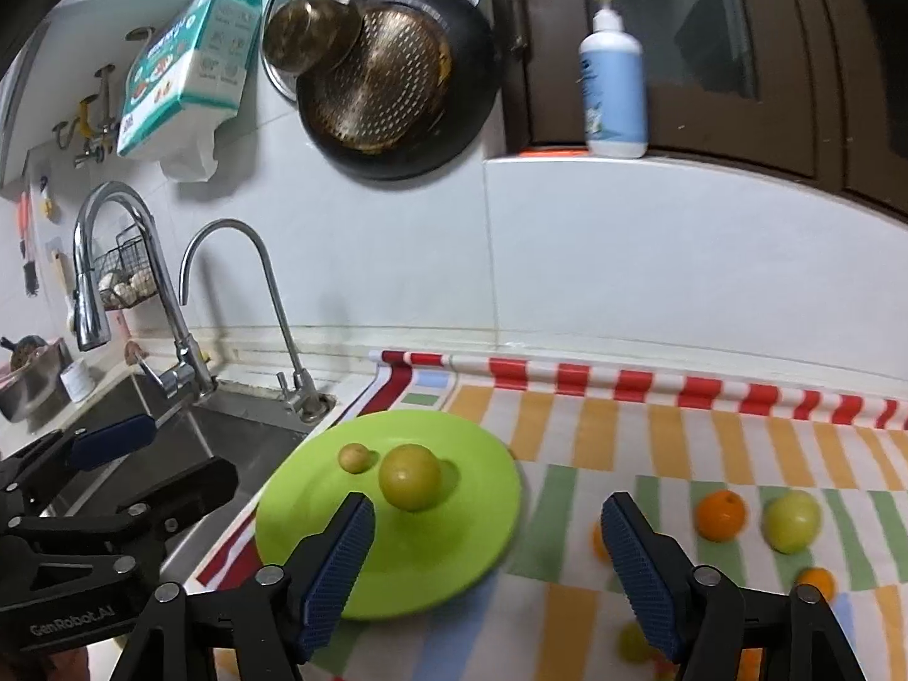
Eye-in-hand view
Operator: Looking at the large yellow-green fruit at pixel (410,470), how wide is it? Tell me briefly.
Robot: Close to 0.048 m.
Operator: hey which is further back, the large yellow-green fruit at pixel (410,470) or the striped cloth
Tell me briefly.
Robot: The large yellow-green fruit is farther.
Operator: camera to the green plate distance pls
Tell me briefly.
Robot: Somewhere near 0.253 m.
